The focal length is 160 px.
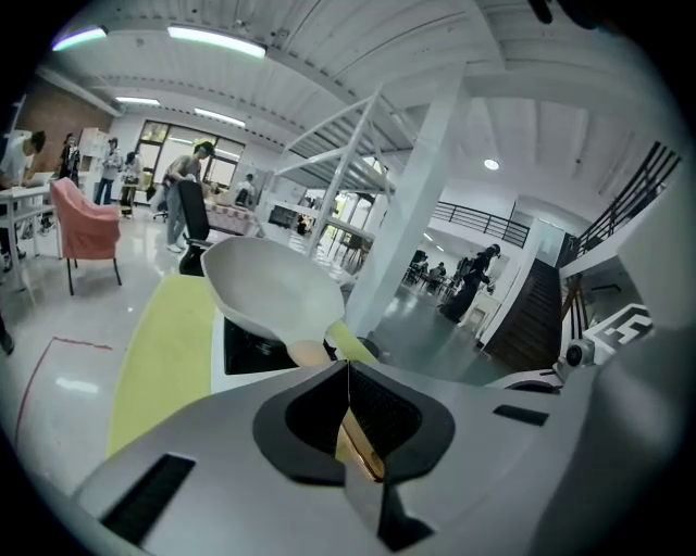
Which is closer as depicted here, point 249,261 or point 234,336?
point 234,336

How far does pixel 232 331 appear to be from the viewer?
28.1 cm

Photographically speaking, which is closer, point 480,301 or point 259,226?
point 259,226

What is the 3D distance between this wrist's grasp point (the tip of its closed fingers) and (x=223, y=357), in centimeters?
24.6

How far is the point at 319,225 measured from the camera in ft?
2.99

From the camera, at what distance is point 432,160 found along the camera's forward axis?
0.86 m

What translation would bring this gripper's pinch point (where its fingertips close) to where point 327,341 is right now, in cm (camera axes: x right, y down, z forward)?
(-5.2, 9.2, 26.2)

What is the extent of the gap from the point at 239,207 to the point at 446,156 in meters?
2.54

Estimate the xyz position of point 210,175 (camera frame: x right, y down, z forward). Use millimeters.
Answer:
(-4142, -3192, 3626)

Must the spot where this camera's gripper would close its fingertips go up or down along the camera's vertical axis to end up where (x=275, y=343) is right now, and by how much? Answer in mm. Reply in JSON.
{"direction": "down", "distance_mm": 74}

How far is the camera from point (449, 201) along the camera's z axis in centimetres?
550.6

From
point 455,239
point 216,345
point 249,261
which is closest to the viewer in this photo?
point 216,345

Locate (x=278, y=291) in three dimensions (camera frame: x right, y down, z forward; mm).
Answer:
(-178, 31, 413)

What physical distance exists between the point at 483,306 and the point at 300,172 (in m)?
3.51

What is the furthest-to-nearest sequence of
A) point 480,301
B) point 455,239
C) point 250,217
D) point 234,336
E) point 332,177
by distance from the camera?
point 455,239, point 480,301, point 250,217, point 332,177, point 234,336

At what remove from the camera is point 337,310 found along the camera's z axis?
0.36 meters

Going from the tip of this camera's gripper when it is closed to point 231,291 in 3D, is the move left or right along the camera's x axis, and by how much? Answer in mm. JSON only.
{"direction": "left", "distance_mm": 259}

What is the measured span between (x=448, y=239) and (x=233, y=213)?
699.7cm

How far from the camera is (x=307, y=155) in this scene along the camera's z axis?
6.925ft

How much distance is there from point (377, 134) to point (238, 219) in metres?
1.95

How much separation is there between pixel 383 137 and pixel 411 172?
51.8 centimetres

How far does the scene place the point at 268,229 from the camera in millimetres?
2128

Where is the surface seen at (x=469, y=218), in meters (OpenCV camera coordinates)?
(4.510, -2.259, 5.024)

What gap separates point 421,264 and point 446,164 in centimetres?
450.5

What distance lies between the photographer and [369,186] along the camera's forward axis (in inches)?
54.35

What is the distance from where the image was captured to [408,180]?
991 millimetres

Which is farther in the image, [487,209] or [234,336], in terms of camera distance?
[487,209]
